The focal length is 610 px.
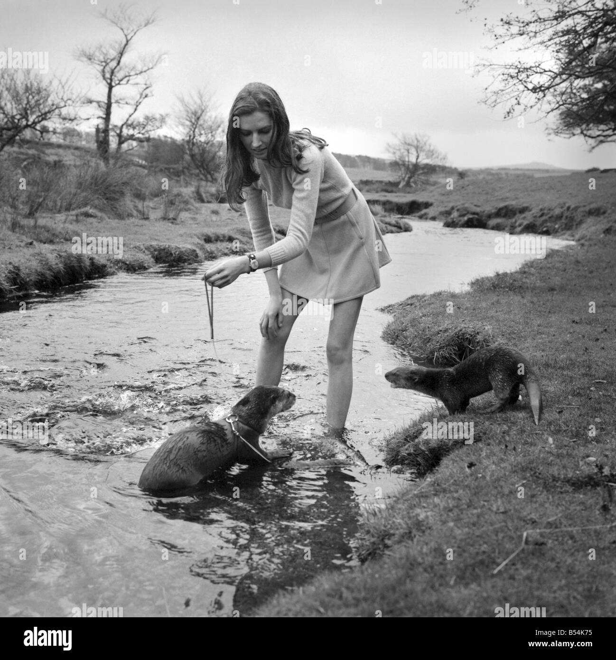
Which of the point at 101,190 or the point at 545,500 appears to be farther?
the point at 101,190

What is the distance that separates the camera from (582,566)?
297cm

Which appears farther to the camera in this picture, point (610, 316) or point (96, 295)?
point (96, 295)

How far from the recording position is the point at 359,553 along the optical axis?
144 inches

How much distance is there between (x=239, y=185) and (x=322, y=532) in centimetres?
272

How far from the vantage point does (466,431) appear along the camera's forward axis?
5254mm

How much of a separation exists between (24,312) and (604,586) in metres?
10.00

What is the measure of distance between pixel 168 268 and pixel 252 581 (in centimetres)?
1381

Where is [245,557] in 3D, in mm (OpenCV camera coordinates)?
(-384, 1386, 3707)

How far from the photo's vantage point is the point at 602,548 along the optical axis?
3.13 meters

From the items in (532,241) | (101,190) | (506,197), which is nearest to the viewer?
(101,190)

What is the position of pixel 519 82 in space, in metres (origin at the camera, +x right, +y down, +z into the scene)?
(5.29, -6.19, 15.19)

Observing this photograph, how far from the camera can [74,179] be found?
23469 mm

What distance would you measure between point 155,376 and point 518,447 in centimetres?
455

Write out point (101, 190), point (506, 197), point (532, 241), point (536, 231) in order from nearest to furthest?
1. point (101, 190)
2. point (532, 241)
3. point (536, 231)
4. point (506, 197)

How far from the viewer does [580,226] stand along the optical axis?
31.9 metres

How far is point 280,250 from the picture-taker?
14.5 feet

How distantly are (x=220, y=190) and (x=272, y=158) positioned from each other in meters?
0.65

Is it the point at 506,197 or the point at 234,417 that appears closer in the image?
the point at 234,417

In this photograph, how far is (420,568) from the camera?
3008 mm

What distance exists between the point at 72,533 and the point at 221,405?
2.80 m

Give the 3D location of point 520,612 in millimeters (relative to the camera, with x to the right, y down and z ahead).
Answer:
(944, 1256, 2699)

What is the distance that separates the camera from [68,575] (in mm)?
3525
